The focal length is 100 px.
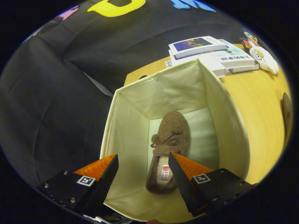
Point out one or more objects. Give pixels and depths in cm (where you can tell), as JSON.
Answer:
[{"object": "white plush toy", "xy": [261, 56]}, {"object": "table", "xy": [256, 105]}, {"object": "brown fuzzy slipper", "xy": [170, 136]}, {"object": "open cream fabric storage box", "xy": [221, 103], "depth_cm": 12.9}]

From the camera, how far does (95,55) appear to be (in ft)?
1.78

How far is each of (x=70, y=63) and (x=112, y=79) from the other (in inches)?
16.77

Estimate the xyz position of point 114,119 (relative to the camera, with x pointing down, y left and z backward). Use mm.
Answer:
(16, 69, -193)

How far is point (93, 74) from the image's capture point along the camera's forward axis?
0.70 meters

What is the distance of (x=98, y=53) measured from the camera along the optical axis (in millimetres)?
532

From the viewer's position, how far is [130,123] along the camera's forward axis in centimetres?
23.7

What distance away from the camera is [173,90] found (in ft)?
0.67

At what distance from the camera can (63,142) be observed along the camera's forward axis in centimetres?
44.6

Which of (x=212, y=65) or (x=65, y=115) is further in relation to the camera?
(x=65, y=115)

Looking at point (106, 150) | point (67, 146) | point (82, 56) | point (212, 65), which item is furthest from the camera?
point (82, 56)

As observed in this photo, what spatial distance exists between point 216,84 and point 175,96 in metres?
0.11

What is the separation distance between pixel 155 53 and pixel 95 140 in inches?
31.65

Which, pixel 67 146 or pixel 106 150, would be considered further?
pixel 67 146

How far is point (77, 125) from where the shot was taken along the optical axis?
1.852 feet

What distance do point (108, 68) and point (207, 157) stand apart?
0.81m

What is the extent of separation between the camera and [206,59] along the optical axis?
252 millimetres

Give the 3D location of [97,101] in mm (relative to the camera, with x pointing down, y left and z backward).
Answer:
(-100, 405, -716)
